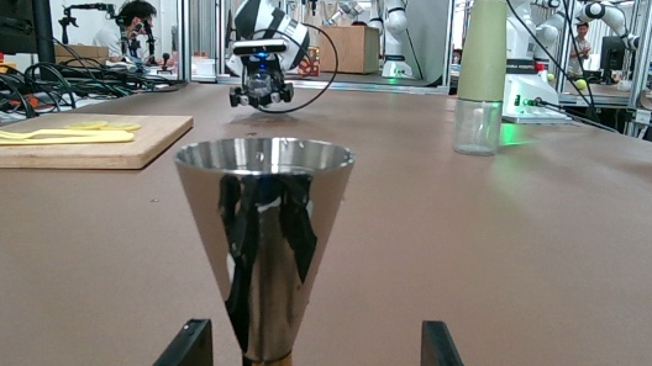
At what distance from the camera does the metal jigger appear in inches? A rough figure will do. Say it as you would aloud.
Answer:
four inches
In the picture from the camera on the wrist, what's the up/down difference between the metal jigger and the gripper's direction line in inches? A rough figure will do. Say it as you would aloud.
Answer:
two inches up
